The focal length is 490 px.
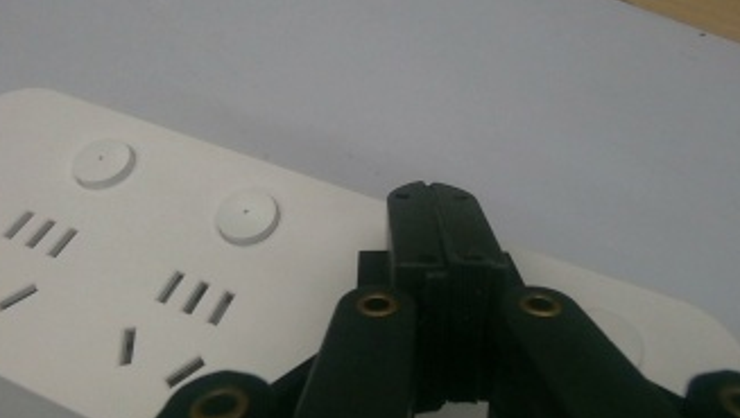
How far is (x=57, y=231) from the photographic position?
0.112m

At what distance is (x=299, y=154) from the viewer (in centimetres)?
16.7

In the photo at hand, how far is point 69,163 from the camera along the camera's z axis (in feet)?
0.404

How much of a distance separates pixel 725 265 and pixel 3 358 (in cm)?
18.8

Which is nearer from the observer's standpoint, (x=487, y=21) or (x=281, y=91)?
(x=281, y=91)

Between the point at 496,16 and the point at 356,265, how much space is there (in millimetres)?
153

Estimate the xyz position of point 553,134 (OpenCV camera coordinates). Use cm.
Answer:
(6.6, -2.7, 17.6)

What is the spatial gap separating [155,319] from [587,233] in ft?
0.408

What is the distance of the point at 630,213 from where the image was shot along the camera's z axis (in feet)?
0.519

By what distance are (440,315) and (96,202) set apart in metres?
0.090

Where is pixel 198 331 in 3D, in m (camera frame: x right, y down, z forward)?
(-0.035, 0.025, 0.101)

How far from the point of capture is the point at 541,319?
0.214 ft

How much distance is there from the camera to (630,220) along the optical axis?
0.514 feet

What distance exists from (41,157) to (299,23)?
11.8cm

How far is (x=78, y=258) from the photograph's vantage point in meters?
0.109

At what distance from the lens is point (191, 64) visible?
191 mm

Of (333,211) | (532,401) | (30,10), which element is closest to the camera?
(532,401)

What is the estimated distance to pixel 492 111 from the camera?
18.1 cm

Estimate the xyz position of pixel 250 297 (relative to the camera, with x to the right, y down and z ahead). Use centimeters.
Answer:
(-2.5, 1.9, 10.5)

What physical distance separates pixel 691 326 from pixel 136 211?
4.87 inches

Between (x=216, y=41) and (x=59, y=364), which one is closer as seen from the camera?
(x=59, y=364)

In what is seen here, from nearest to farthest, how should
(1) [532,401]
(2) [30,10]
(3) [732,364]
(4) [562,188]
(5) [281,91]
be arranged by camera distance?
1. (1) [532,401]
2. (3) [732,364]
3. (4) [562,188]
4. (5) [281,91]
5. (2) [30,10]

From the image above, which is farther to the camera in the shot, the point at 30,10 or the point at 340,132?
the point at 30,10
